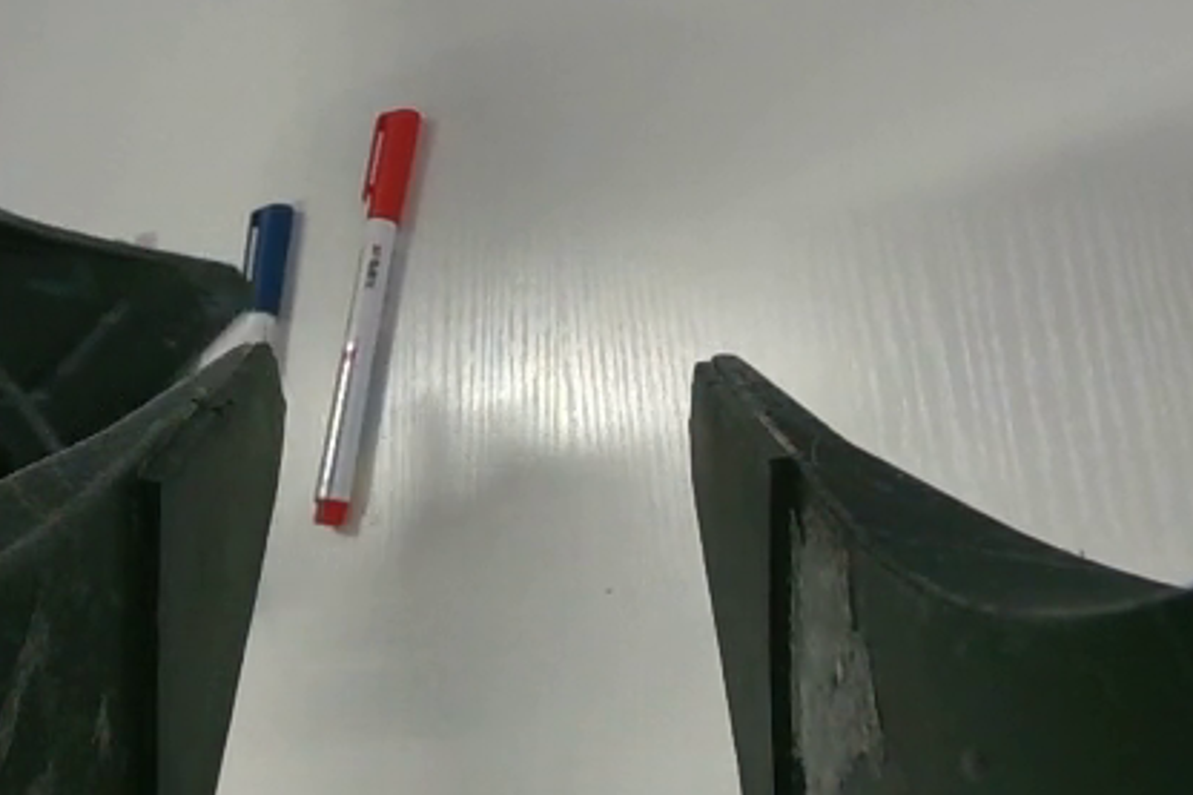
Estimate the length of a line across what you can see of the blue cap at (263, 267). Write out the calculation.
Physical size ≈ 3.8 cm
Opposite edges: (257, 312), (274, 204)
Apparent size = √((274 - 257)² + (312 - 204)²) = 109 px
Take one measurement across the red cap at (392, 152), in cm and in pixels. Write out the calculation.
Physical size ≈ 3.8 cm
Opposite edges: (379, 216), (401, 109)
Apparent size = √((401 - 379)² + (216 - 109)²) = 109 px
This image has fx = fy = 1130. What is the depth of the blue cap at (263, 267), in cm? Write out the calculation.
Distance = focal length · physical size / apparent size = 1130 · 3.8 / 109 = 39.4 cm
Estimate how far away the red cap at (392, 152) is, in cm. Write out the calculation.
Distance = focal length · physical size / apparent size = 1130 · 3.8 / 109 = 39.4 cm
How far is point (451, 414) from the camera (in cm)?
34.1
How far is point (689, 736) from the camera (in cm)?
27.6
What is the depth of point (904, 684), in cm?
6.7
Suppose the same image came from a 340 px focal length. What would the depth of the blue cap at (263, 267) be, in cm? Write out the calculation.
Distance = focal length · physical size / apparent size = 340 · 3.8 / 109 = 11.9 cm
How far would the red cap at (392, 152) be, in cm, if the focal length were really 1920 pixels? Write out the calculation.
Distance = focal length · physical size / apparent size = 1920 · 3.8 / 109 = 66.9 cm
